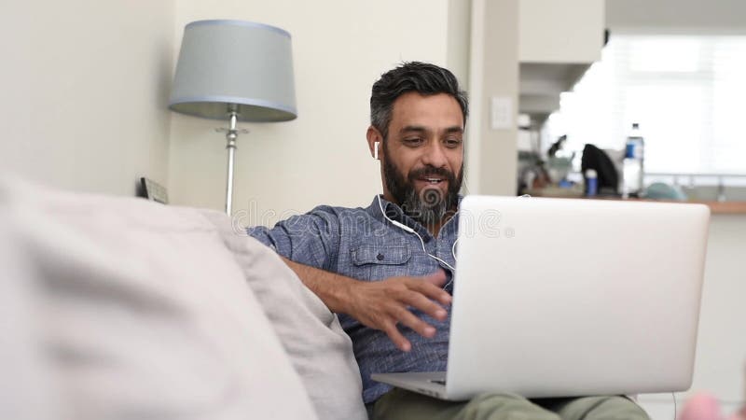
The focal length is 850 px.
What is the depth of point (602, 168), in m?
4.098
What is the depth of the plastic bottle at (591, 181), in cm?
409.4
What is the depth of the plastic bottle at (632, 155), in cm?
414.5
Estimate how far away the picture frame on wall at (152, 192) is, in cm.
241.0
